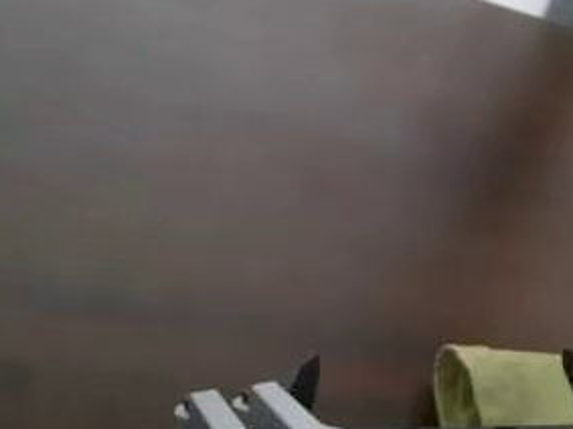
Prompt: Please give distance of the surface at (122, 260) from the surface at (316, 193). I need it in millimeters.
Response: Somewhere around 92mm.

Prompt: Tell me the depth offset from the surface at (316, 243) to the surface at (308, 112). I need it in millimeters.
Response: The surface at (308, 112) is farther by 72mm.

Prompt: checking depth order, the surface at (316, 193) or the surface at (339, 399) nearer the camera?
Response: Going with the surface at (339, 399).

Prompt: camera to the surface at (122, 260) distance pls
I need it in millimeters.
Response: The depth is 258mm.

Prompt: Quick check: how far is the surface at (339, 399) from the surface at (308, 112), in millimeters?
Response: My estimate is 173mm.

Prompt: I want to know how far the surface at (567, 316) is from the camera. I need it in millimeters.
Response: It's about 281mm away.

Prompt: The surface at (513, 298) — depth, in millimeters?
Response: The camera is 282mm from the surface at (513, 298).

